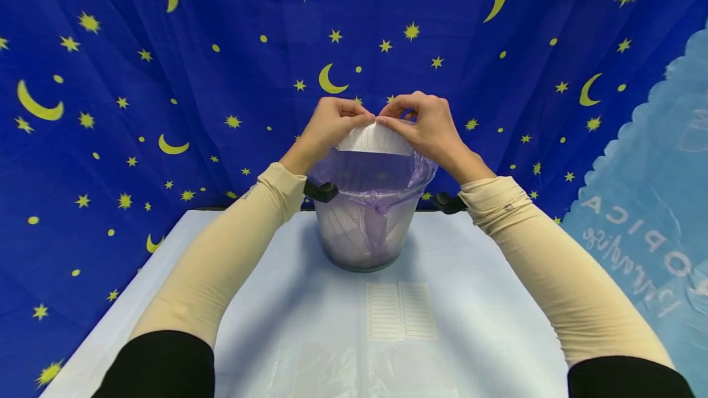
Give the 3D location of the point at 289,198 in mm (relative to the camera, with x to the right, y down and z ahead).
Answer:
(-86, -1, 360)

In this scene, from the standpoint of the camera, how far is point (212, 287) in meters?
0.283

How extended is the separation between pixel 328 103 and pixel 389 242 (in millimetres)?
359

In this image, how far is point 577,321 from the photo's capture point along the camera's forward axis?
0.862 ft

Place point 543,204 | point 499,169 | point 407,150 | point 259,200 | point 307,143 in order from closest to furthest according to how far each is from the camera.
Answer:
point 259,200 → point 307,143 → point 407,150 → point 543,204 → point 499,169

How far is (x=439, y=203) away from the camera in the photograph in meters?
0.404

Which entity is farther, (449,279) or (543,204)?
(543,204)

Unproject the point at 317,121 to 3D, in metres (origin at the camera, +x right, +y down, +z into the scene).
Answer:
(-0.053, -0.127, 0.396)

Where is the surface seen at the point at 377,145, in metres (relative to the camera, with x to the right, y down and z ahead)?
(0.039, -0.099, 0.451)

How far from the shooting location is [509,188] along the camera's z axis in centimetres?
33.1

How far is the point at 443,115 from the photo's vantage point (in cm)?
36.6

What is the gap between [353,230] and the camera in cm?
55.5

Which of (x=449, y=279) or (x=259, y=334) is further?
(x=449, y=279)

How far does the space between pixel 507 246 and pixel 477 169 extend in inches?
4.45

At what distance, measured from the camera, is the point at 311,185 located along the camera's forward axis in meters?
0.390

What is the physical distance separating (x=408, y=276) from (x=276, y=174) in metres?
0.442

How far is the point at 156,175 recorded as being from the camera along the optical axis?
70.8 centimetres

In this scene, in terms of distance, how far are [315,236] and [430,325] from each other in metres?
0.369

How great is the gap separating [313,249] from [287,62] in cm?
49.3

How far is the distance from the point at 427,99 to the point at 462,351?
1.638 feet

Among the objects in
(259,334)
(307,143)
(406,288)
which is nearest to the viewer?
(307,143)

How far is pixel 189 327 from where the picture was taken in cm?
25.7
